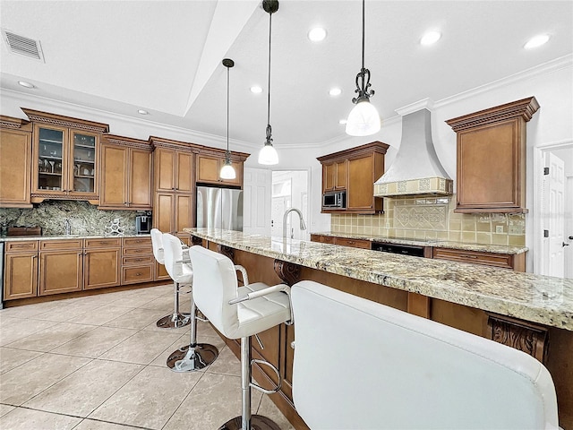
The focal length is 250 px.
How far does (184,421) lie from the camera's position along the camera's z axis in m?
1.51

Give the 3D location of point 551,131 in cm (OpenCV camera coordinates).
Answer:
(281, -89, 266)

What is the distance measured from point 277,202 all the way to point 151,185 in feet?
15.8

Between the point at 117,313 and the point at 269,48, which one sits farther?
the point at 117,313

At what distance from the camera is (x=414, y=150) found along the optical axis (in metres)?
3.59

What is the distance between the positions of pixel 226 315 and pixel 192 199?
11.8ft

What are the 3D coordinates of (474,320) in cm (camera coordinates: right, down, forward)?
(58, 32, 77)

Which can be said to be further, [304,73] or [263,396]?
[304,73]

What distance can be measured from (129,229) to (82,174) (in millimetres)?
1080

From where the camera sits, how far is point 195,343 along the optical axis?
86.3 inches

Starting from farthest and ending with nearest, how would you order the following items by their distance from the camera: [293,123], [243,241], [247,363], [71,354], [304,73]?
[293,123] → [304,73] → [71,354] → [243,241] → [247,363]

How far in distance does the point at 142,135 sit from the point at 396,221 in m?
4.52

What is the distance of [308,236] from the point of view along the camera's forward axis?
5559mm

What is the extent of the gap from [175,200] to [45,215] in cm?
176

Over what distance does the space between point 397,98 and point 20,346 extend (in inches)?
195

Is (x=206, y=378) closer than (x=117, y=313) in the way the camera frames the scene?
Yes

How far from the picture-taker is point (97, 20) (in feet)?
9.20

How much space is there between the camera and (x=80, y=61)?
3.15 metres

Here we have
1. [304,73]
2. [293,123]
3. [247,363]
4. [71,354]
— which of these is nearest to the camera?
[247,363]

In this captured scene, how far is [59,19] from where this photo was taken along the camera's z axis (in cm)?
272

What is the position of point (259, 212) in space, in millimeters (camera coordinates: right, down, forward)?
(-616, -51, 5660)

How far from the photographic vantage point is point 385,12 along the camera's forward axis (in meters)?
1.99

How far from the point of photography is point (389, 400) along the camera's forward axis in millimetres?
468
